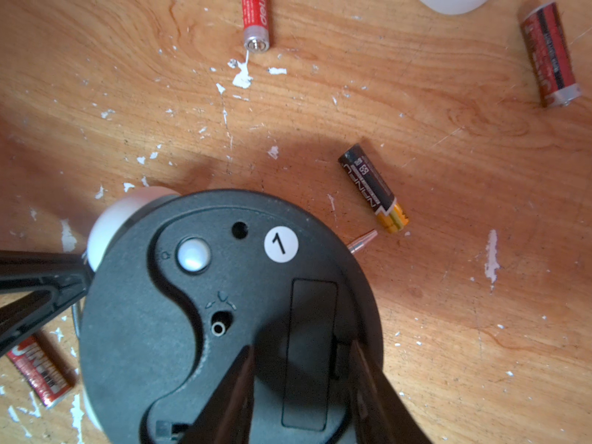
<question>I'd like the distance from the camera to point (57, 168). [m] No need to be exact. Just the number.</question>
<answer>0.15</answer>
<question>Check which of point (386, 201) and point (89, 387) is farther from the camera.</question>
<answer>point (386, 201)</answer>
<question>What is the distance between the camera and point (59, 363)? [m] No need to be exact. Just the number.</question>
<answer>0.16</answer>
